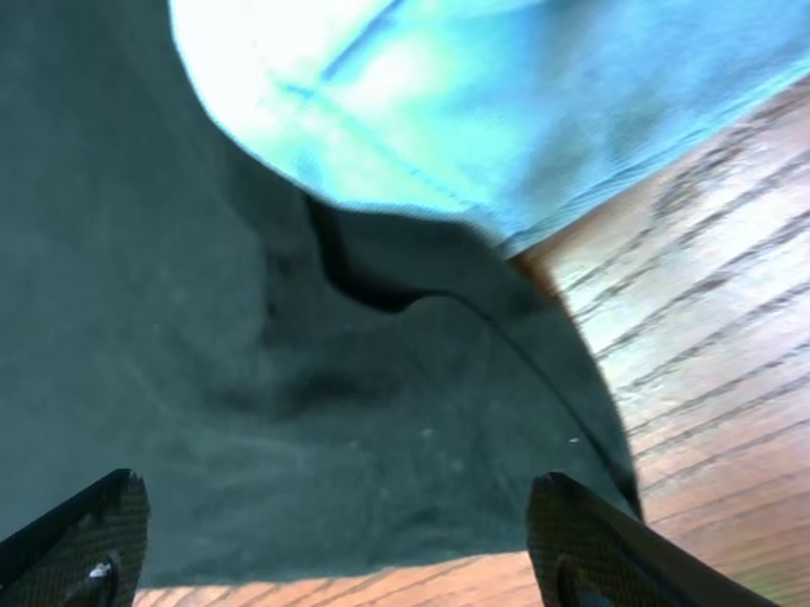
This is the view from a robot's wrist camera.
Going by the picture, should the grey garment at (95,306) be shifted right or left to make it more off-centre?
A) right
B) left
B
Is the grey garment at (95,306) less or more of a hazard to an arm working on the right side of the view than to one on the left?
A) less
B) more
A
